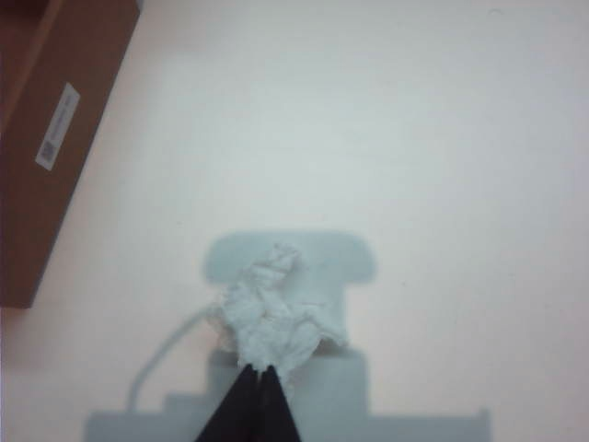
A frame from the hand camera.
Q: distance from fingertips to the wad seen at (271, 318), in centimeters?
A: The fingertips are 9.5 centimeters from the wad seen at (271, 318).
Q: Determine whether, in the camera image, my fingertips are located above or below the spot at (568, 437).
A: In the camera image, the fingertips are above the spot at (568, 437).
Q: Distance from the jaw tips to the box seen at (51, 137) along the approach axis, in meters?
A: 0.124 meters or so.
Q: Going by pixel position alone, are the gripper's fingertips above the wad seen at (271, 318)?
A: No.
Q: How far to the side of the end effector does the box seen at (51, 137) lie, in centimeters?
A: Looks like 11.1 centimeters left.
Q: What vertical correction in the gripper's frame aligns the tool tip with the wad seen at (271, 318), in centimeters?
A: In the gripper frame, the vertical correction needed to align with the wad seen at (271, 318) is 5.6 centimeters down.
